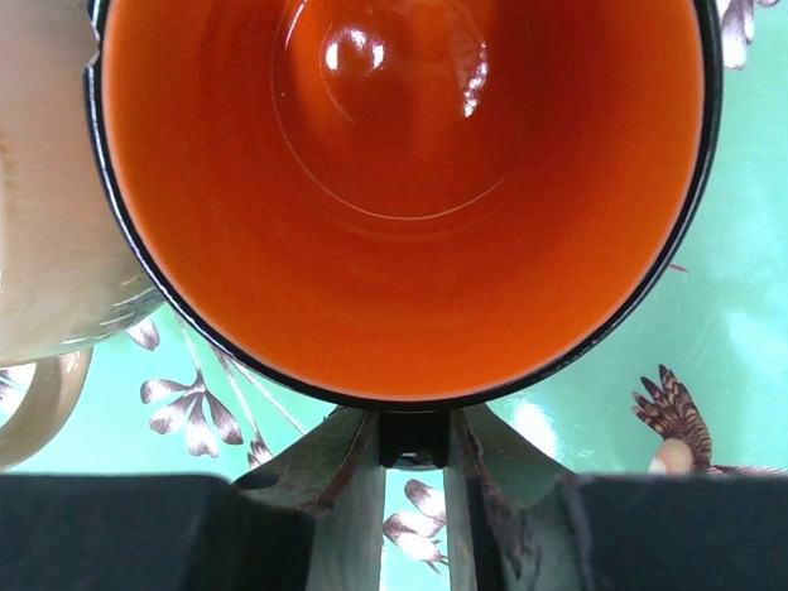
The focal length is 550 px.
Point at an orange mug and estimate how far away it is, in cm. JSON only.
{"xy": [403, 171], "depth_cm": 13.9}
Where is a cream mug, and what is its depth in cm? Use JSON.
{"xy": [13, 283], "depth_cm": 10.4}
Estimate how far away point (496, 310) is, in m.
0.108
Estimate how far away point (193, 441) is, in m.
0.218
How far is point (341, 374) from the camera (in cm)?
9.7
